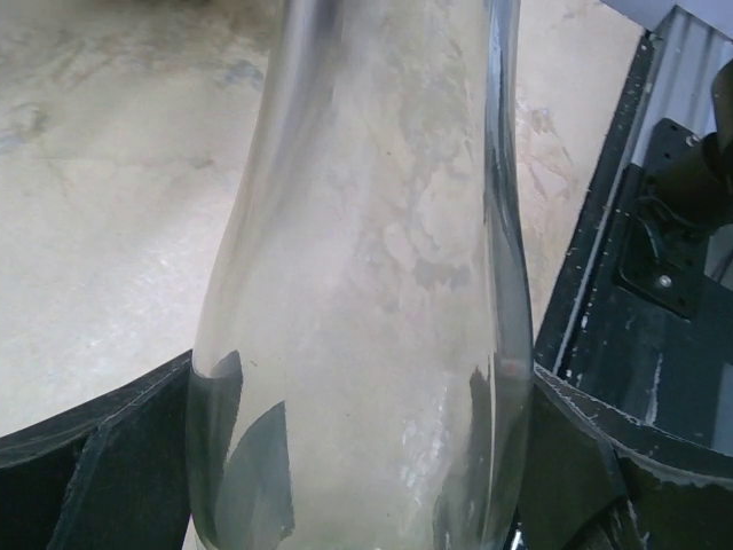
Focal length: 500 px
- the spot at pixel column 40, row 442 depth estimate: 79 millimeters
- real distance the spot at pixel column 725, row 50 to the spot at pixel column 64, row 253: 678 millimeters
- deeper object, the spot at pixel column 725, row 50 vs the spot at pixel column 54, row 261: the spot at pixel column 725, row 50
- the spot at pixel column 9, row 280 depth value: 277 millimeters
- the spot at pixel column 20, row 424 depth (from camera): 250 millimeters
